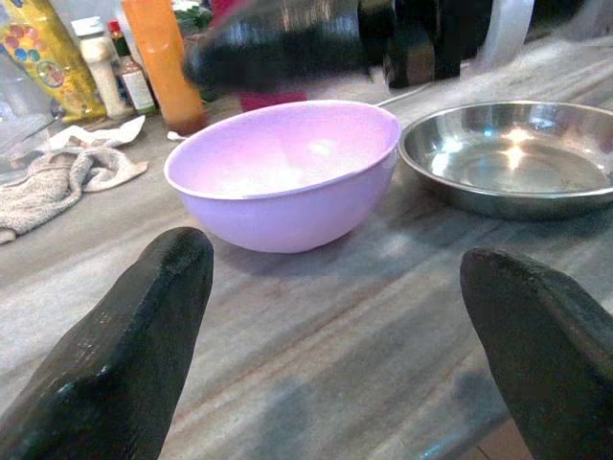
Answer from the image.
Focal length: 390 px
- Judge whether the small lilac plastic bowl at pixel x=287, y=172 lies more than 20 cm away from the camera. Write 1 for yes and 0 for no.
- 1
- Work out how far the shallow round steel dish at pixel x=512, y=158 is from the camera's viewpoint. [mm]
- 282 mm.
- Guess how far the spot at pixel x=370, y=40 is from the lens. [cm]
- 11.4 cm.
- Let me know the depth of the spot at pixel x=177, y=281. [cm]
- 7.4 cm.
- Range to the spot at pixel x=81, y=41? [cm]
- 52.0 cm.
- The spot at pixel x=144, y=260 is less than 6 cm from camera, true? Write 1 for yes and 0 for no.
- 0
